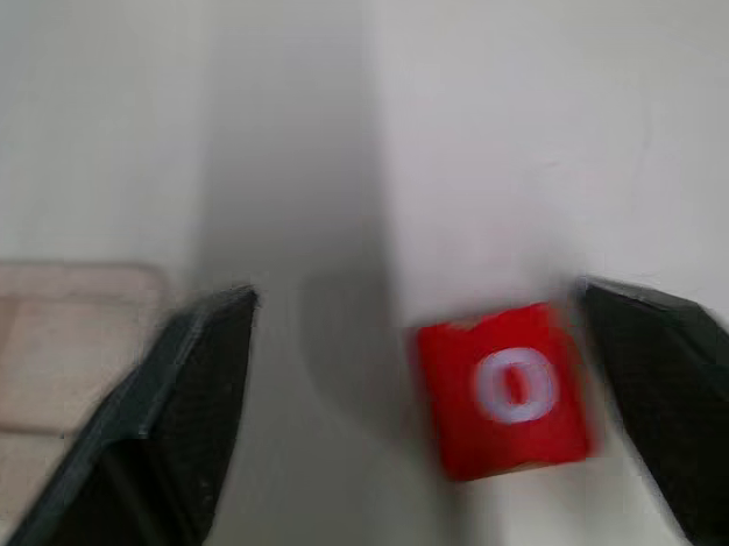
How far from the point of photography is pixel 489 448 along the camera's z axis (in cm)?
9.1

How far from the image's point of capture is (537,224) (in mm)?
109

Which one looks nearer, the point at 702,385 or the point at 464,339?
the point at 702,385

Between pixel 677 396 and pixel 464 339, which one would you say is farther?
pixel 464 339

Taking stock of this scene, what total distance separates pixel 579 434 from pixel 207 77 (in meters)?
0.135

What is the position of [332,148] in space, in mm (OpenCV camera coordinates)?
(-9, -34, 123)

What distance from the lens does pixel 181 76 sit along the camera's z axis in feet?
0.451

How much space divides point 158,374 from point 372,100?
3.67 inches

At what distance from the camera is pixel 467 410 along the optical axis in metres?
0.093

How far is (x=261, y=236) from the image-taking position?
0.117 m

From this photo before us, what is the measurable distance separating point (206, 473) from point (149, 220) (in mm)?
77

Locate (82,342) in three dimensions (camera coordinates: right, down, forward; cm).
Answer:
(-6.9, 1.7, 11.0)

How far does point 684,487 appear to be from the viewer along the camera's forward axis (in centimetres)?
7.1

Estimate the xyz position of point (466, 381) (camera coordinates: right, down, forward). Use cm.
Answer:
(2.1, 2.2, 9.5)

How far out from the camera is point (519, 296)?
0.339 feet

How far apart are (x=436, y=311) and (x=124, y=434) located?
6.9 cm

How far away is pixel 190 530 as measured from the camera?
0.211ft

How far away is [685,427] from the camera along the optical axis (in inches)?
2.76

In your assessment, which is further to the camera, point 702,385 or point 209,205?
point 209,205

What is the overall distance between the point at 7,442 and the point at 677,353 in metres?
0.138
